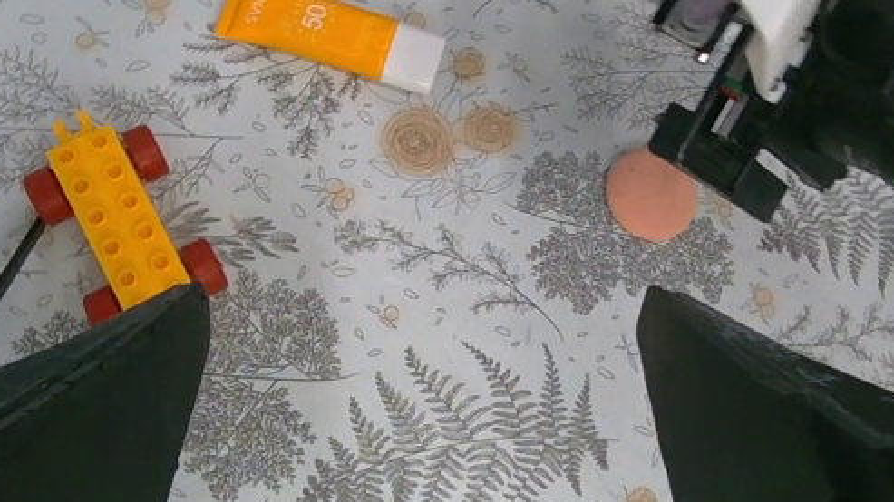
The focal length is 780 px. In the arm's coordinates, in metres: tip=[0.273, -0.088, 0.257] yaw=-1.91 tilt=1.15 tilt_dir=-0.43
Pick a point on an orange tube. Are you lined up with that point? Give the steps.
Orange tube: pixel (281, 17)
Where the gripper would land if it went straight down: (326, 381)
Error right in the picture ≈ -0.031 m
Error up in the picture ≈ 0.184 m
Picture right, in the arm's axes = (cos(yaw), sin(yaw)) = (cos(-1.91), sin(-1.91)) = (-0.333, -0.943)
Picture up, in the arm's axes = (-sin(yaw), cos(yaw)) = (0.943, -0.333)
Move = error right × picture right + error up × picture up = -0.031 × (-0.333, -0.943) + 0.184 × (0.943, -0.333) = (0.184, -0.032) m
Goal = tip + move = (0.273, -0.088) + (0.184, -0.032) = (0.457, -0.120) m
Distance to move = √(0.184² + (-0.032)²) = 0.187 m
Lined up (within 0.02 m)? 0.187 ≥ 0.02, so no
